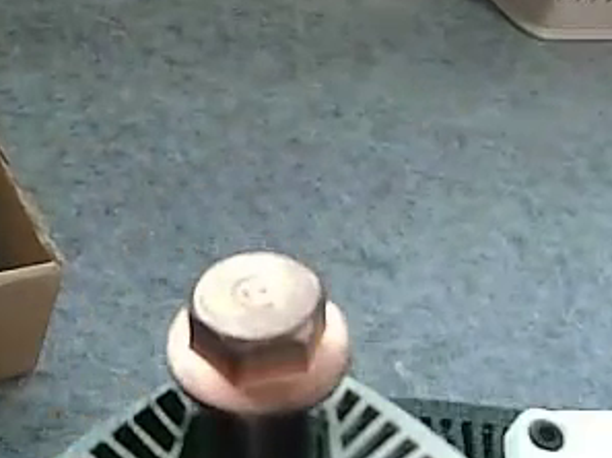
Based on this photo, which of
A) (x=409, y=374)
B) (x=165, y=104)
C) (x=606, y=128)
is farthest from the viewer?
(x=606, y=128)

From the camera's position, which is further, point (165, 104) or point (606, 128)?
point (606, 128)

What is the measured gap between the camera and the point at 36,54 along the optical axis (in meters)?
0.457

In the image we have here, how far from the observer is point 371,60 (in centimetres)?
58.0

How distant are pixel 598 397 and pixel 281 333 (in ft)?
1.131

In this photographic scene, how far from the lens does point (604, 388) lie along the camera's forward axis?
1.391ft

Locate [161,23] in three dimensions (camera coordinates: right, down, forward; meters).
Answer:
(-0.081, -0.115, 0.523)

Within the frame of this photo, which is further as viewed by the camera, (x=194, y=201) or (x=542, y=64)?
(x=542, y=64)

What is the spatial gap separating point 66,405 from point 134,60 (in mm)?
227

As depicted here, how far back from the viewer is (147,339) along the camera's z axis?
0.347 m

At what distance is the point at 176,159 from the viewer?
435 mm

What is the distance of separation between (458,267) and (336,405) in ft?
1.127

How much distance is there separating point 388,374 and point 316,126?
168 mm

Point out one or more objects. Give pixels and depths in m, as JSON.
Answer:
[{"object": "bolt", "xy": [256, 316], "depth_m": 0.108}]

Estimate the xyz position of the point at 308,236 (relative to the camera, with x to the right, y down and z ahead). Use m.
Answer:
(0.001, 0.003, 0.429)

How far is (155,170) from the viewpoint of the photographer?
424 millimetres

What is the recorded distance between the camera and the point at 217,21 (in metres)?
0.548

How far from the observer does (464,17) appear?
2.229 ft
